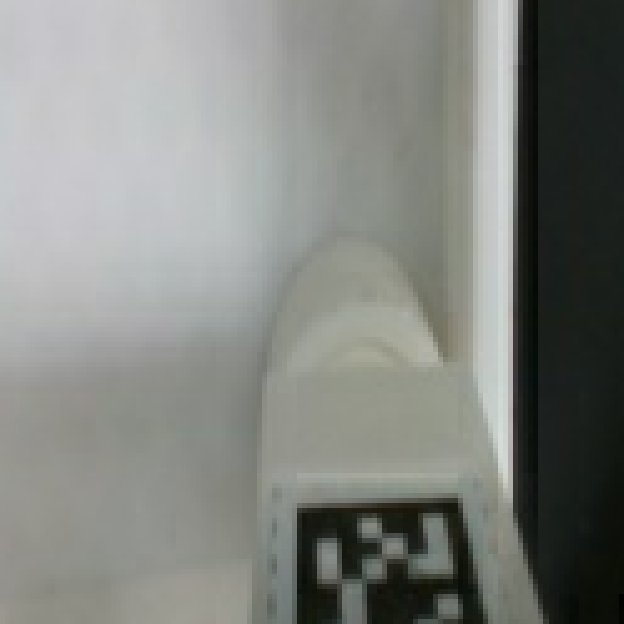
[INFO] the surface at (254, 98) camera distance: 15.1 cm
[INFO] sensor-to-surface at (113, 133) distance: 15.1 cm
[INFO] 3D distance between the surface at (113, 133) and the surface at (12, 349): 3.1 cm
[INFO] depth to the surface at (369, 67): 15.1 cm
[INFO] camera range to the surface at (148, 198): 15.3 cm
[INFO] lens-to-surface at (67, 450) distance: 16.0 cm
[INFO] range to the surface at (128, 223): 15.3 cm
